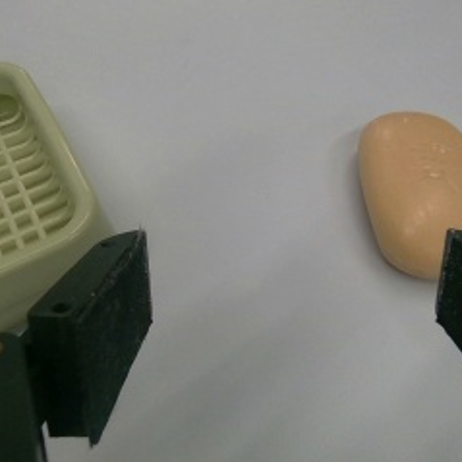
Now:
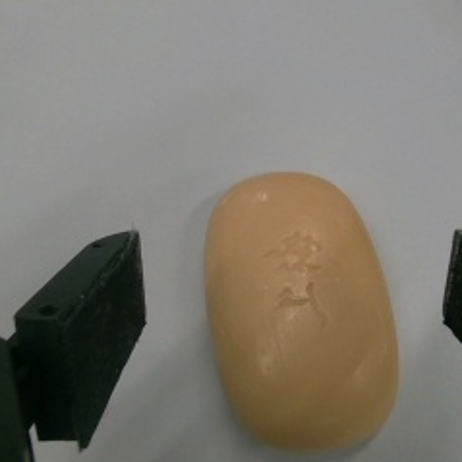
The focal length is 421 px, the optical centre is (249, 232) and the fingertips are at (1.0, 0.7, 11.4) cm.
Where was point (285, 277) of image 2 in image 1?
[426, 163]
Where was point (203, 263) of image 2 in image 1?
[356, 161]
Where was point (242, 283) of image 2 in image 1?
[394, 165]
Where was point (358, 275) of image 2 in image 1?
out of view
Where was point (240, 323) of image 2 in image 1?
[394, 188]
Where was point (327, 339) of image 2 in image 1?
[456, 201]
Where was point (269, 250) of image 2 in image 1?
[413, 148]
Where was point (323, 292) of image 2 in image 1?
[451, 176]
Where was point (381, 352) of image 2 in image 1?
out of view
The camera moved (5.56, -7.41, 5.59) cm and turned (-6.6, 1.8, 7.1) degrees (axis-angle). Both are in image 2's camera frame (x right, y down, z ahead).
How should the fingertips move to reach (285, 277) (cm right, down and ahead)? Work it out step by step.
Match in image 1: (426, 163)
Lens distortion: small
With the camera's turn undone = (426, 163) rotated by (6.6, -1.8, -7.1) degrees = (402, 92)
Shift in y = 92 - 277 = -185 px
Pixels from centre = 92 - 232 = -140 px
Depth = (focal length * move down - pixels from centre * move ahead) / shift = (421 * (-7.41) - (-140) * 5.59) / (-185) = (-3119.61 - (-782.6)) / (-185) = -2337.01 / (-185) = 12.6 cm
Right of the camera = (x - centre x) * depth / focal length = (285 - 249) * 12.6 / 421 = 1.1 cm
Down from the camera = (y - centre y) * depth / focal length = (277 - 232) * 12.6 / 421 = 1.3 cm
From the fingertips = (right, down, depth) - fingertips = (1.1, 1.3, 12.6) - (1.0, 0.7, 11.4) = (0.1, 0.6, 1.2) cm
Would the fingertips close on that exact spot? maybe
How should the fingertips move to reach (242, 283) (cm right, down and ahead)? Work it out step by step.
Match in image 1: (394, 165)
Lens distortion: small
With the camera's turn undone = (394, 165) rotated by (6.6, -1.8, -7.1) degrees = (371, 98)
Shift in y = 98 - 283 = -185 px
Pixels from centre = 98 - 232 = -134 px
Depth = (focal length * move down - pixels from centre * move ahead) / shift = (421 * (-7.41) - (-134) * 5.59) / (-185) = (-3119.61 - (-749.06)) / (-185) = -2370.55 / (-185) = 12.8 cm
Right of the camera = (x - centre x) * depth / focal length = (242 - 249) * 12.8 / 421 = -0.2 cm
Down from the camera = (y - centre y) * depth / focal length = (283 - 232) * 12.8 / 421 = 1.6 cm
From the fingertips = (right, down, depth) - fingertips = (-0.2, 1.6, 12.8) - (1.0, 0.7, 11.4) = (-1.2, 0.9, 1.4) cm
Would the fingertips close on that exact spot? maybe
